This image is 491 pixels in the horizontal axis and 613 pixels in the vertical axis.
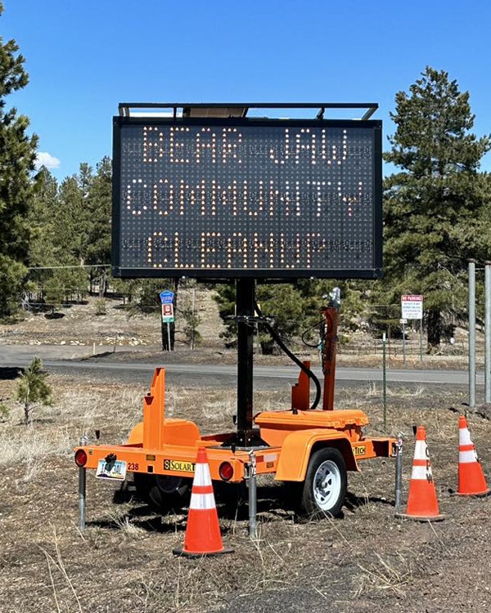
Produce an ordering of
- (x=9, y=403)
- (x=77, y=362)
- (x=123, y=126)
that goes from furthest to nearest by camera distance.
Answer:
(x=77, y=362) > (x=9, y=403) > (x=123, y=126)

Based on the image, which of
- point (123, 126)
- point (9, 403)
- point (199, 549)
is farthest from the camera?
point (9, 403)

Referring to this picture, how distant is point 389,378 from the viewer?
94.6 ft

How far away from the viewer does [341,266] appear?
25.6ft

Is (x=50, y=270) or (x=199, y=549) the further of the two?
(x=50, y=270)

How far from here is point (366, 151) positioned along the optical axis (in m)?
7.89

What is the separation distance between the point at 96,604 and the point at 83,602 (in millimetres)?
106

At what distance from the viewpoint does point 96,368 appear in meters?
34.2

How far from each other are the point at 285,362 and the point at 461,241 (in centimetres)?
1006

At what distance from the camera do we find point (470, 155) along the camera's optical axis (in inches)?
1635

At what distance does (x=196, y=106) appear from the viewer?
7.69 m

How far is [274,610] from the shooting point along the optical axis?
16.3ft

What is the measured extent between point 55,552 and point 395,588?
269 centimetres

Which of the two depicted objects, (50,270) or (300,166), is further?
(50,270)

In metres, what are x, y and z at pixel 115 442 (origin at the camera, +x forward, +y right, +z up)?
(12.53, -1.85, -1.95)

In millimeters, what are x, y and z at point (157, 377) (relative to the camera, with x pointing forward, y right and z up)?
(7523, -755, -607)

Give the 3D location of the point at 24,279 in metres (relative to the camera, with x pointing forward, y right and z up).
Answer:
(25.64, -6.47, 0.80)

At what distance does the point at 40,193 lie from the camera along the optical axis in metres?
21.8

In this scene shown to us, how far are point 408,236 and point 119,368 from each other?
15.3 meters

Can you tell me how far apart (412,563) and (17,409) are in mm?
14488

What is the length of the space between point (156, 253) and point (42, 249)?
61.4 meters

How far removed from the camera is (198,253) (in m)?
7.66

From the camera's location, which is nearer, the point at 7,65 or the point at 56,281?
the point at 7,65
